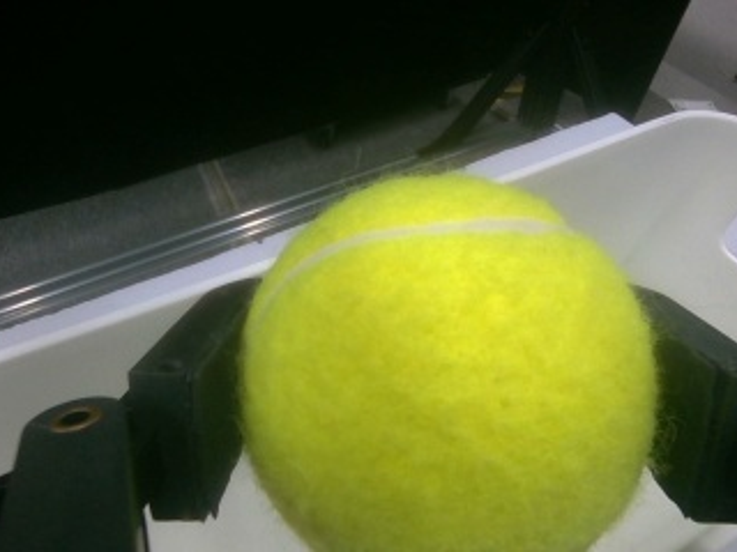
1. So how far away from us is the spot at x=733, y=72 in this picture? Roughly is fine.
1628 mm
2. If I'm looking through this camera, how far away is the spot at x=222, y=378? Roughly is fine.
74 mm
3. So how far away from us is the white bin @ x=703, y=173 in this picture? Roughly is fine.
171 mm
